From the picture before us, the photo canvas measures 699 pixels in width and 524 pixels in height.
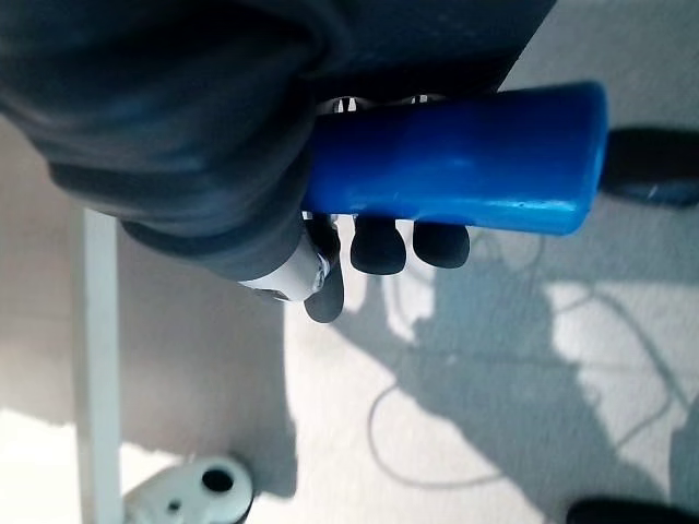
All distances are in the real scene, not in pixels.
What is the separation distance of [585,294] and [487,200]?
364 millimetres

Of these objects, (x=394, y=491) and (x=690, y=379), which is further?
(x=394, y=491)

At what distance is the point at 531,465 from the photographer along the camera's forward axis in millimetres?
404

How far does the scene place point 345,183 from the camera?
10.2cm

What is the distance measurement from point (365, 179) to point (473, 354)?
1.194 ft

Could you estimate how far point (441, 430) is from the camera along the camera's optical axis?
0.425 metres

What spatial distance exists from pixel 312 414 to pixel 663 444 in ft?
1.301

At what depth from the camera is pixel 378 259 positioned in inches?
5.16

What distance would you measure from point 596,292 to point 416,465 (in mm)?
290

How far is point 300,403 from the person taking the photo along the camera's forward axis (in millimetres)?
477

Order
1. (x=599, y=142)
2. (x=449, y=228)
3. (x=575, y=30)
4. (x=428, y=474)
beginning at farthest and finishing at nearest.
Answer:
(x=428, y=474)
(x=575, y=30)
(x=449, y=228)
(x=599, y=142)

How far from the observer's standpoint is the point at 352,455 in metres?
0.461

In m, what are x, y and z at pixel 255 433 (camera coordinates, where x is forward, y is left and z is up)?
(0.507, 0.114, -0.228)

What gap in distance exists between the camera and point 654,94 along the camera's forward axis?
13.05 inches

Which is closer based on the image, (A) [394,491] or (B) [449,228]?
(B) [449,228]

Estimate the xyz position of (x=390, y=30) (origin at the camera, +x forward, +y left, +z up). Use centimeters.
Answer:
(6.3, -1.0, 4.5)

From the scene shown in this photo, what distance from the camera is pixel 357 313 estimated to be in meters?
0.441

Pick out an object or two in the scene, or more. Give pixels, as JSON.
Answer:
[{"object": "blue handle", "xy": [459, 158]}]
